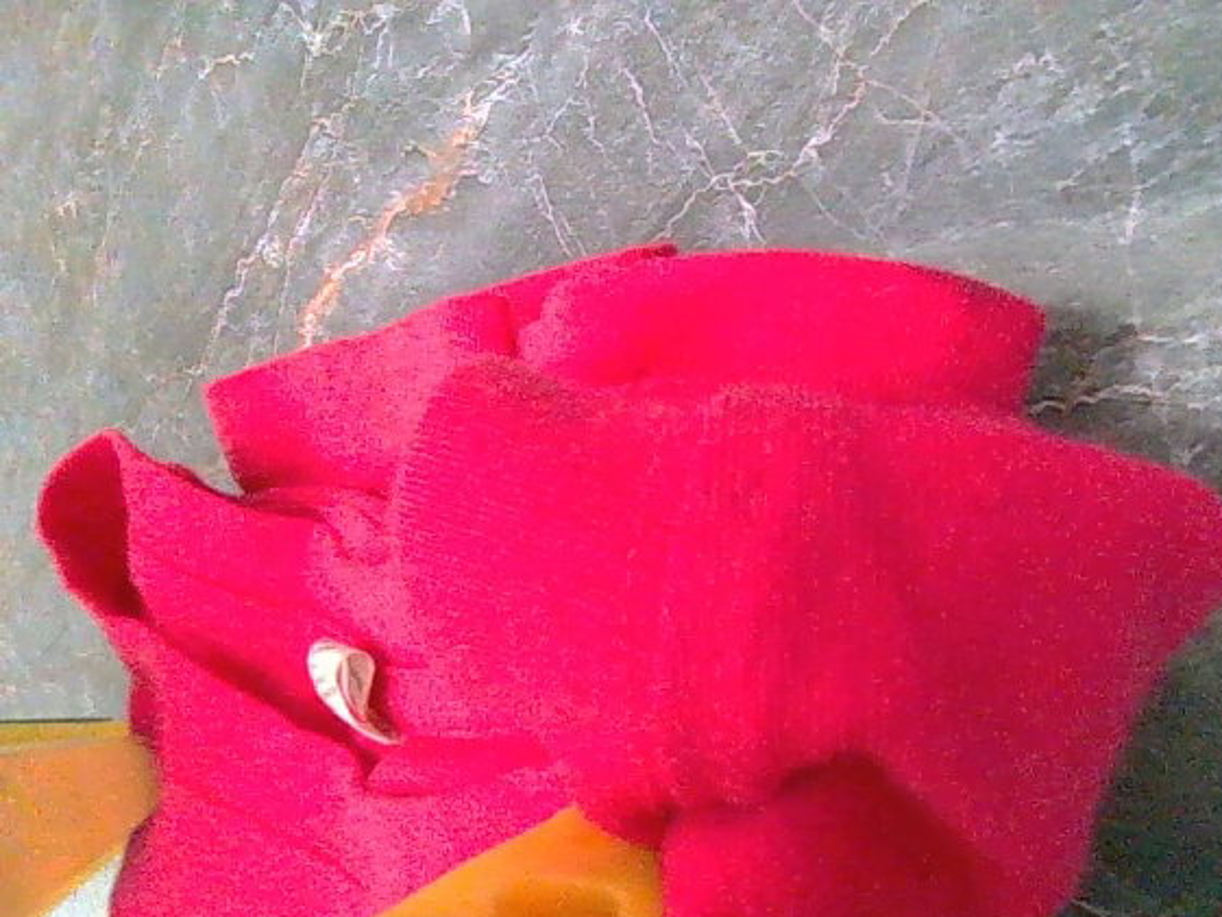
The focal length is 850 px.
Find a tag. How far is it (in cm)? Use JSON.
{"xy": [340, 669], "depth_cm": 14.3}
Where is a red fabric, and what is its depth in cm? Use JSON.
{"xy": [704, 549], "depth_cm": 5.9}
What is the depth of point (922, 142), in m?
0.10
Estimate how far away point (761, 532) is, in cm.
5.9
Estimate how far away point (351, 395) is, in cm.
15.3
